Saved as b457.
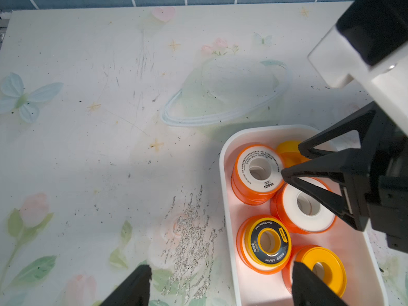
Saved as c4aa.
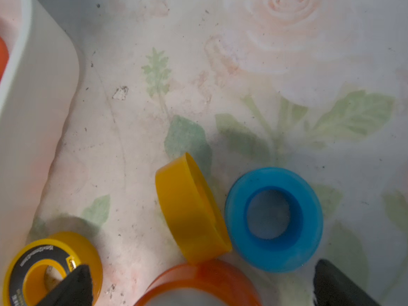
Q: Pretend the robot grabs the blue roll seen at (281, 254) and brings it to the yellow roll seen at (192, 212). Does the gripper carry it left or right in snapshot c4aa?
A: left
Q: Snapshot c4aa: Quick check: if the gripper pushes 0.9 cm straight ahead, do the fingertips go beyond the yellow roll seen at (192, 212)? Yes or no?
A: no
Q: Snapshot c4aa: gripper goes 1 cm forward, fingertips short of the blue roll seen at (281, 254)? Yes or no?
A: yes
